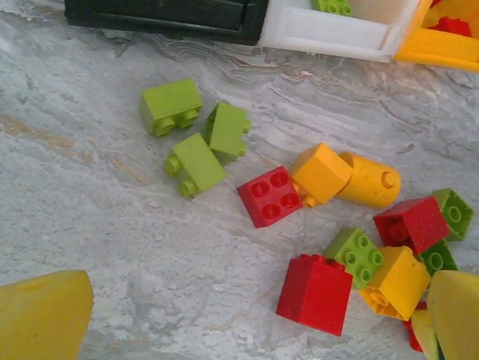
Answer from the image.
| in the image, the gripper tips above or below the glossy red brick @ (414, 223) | Below. |
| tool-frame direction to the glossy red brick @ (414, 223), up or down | Down. |
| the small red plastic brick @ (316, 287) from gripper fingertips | 12.7 cm. |
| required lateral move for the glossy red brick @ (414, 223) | Right. |
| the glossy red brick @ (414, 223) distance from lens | 25.0 cm. |
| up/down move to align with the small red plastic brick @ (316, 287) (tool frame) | 8.7 cm down. |
